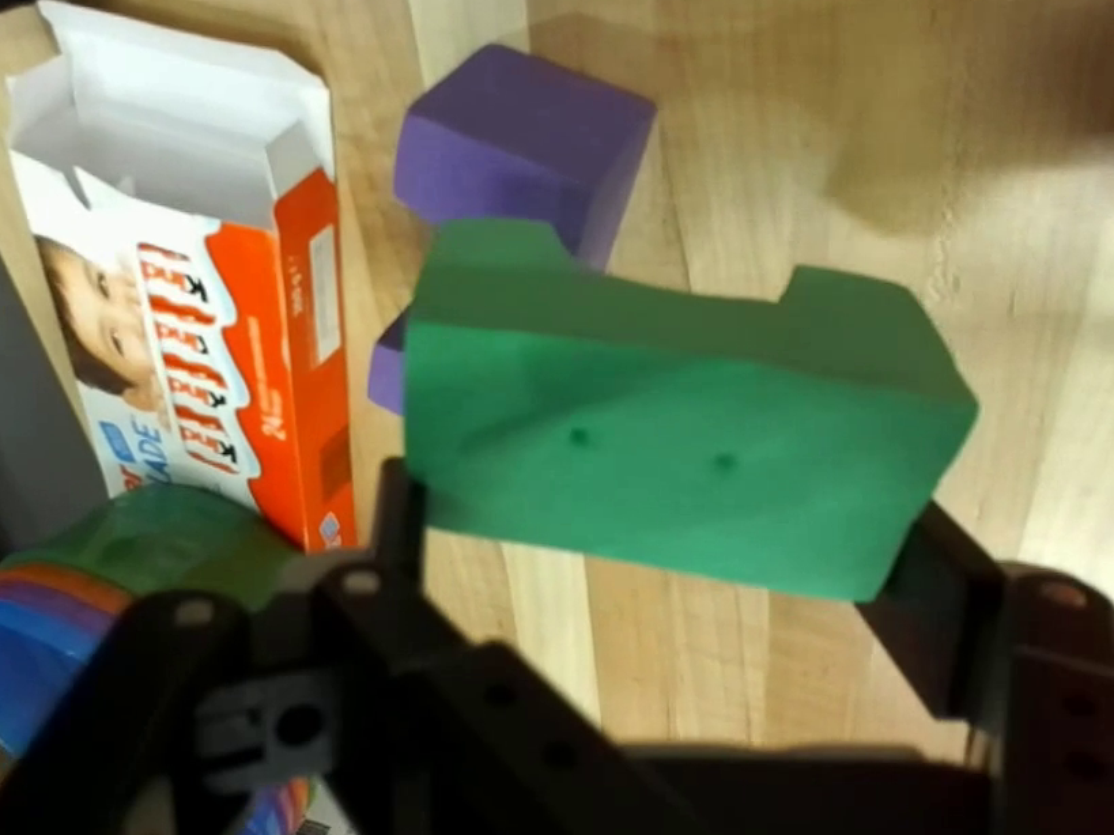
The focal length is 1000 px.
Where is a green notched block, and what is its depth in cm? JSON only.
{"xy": [664, 429], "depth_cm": 13.6}
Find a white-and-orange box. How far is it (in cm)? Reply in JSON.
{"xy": [169, 123], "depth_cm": 25.0}
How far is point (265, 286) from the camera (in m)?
0.239
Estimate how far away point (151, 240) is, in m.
0.244
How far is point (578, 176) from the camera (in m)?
0.169
